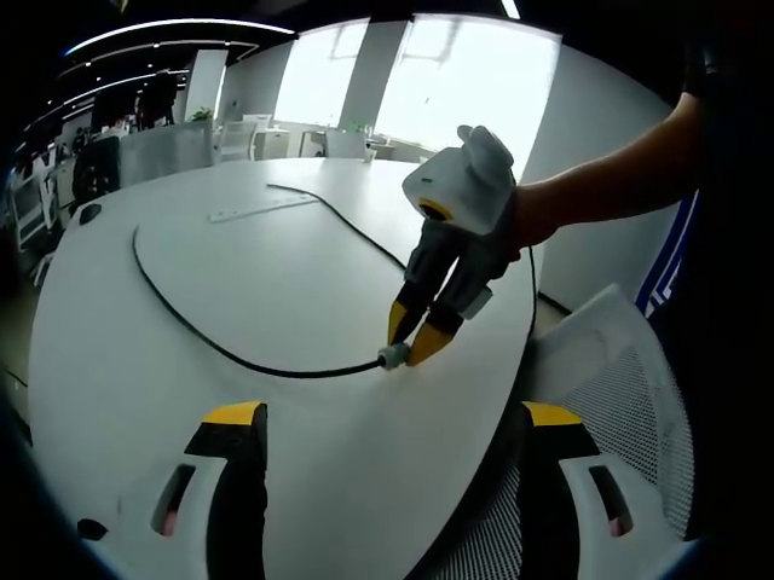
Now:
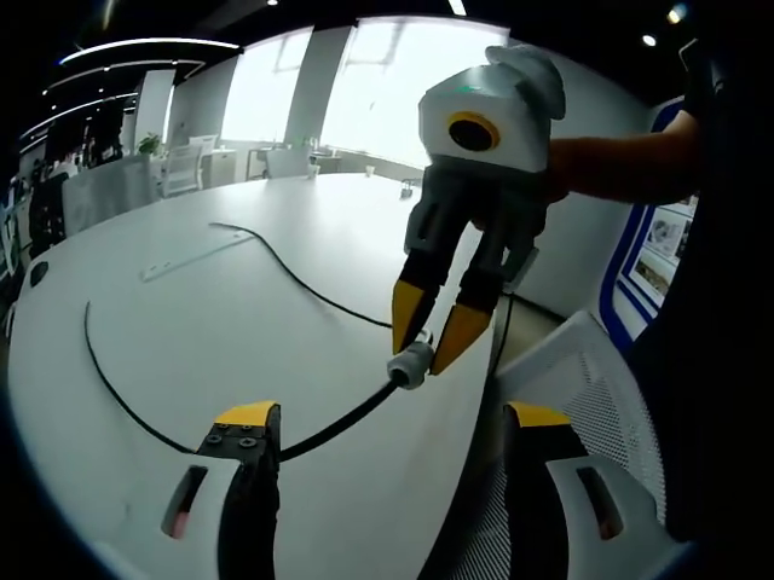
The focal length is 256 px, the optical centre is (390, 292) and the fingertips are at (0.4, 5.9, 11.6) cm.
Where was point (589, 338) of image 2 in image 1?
[623, 313]
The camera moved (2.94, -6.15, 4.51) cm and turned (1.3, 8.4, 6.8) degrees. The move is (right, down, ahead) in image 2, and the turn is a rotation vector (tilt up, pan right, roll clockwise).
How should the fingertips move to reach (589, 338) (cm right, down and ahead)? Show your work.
In image 1: (623, 313)
Lens distortion: too large to triangulate
Depth ≈ 23.9 cm
Right of the camera ≈ 24.2 cm
Down from the camera ≈ 5.6 cm
Offset = (right, down, depth) − fingertips = (24.2, 5.6, 23.9) − (0.4, 5.9, 11.6) = (23.8, -0.3, 12.3) cm
Would the fingertips close on that exact spot? no
